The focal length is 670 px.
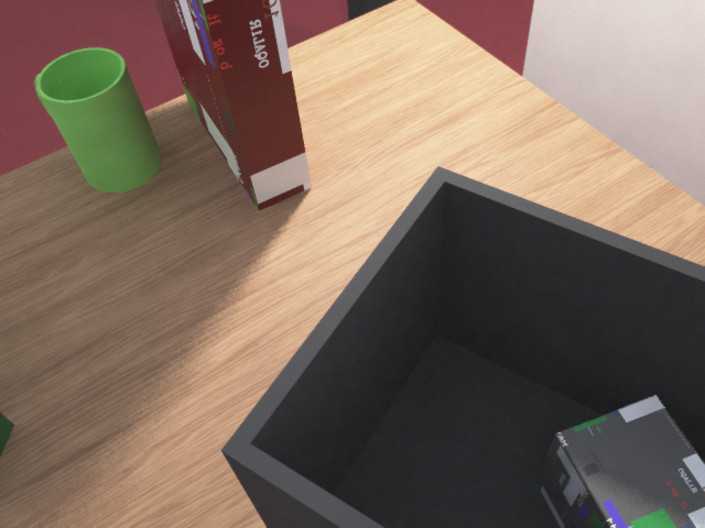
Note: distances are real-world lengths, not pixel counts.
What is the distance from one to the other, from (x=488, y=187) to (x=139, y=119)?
36.4 centimetres

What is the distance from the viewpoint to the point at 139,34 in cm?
227.0

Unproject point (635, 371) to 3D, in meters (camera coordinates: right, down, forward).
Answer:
(0.173, 0.066, 0.409)

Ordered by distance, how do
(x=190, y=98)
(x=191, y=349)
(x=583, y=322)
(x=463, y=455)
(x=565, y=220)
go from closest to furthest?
(x=565, y=220), (x=583, y=322), (x=463, y=455), (x=191, y=349), (x=190, y=98)

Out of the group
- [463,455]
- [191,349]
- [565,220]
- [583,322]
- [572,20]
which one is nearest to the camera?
[565,220]

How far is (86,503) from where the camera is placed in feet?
1.496

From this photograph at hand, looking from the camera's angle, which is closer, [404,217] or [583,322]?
[404,217]

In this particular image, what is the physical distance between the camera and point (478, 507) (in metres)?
0.433

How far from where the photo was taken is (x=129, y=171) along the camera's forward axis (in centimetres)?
62.2

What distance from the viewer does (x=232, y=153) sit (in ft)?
1.956

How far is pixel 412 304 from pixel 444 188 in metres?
0.080

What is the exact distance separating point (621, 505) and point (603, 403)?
0.369ft

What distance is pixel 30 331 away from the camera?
546 millimetres

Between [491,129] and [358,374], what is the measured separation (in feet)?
1.166

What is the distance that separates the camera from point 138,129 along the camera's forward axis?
0.606 meters

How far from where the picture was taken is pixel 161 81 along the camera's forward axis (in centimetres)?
210.1

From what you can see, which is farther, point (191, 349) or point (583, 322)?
point (191, 349)

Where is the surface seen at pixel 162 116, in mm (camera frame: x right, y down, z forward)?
(-199, -155, 701)

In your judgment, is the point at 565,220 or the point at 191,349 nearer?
the point at 565,220

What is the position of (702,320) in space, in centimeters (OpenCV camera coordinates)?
(18.2, 2.9, 34.7)

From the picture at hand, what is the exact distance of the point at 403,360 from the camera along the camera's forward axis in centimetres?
46.0

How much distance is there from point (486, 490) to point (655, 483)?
11.5 cm

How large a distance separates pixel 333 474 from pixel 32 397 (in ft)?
0.814
